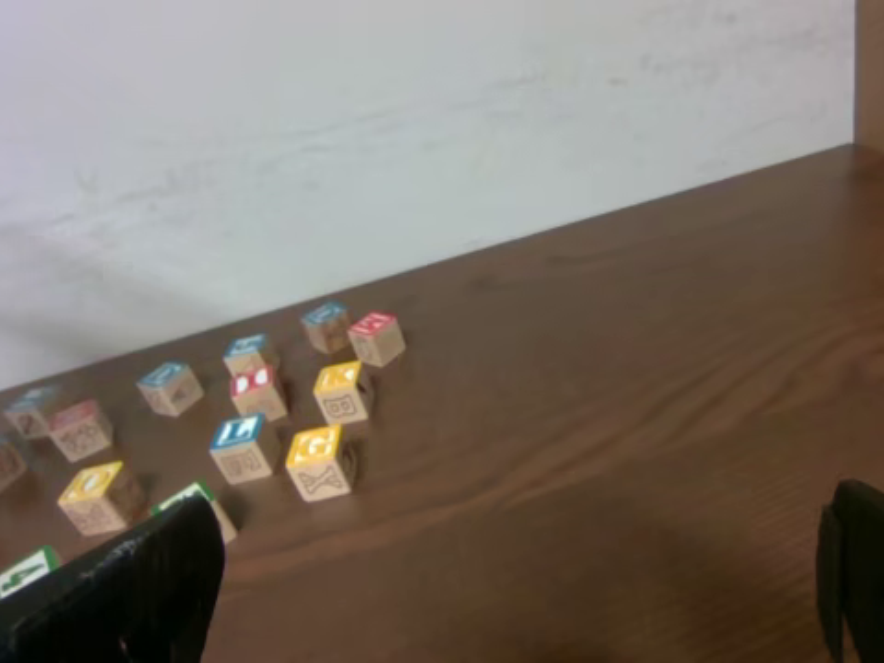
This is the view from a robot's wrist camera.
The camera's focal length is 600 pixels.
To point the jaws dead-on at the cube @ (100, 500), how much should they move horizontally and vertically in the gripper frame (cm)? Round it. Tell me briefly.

Move 25cm to the left and 17cm down.

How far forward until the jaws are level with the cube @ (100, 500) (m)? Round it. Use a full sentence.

The forward distance from the fingertips along the tool axis to the cube @ (100, 500) is 0.21m.

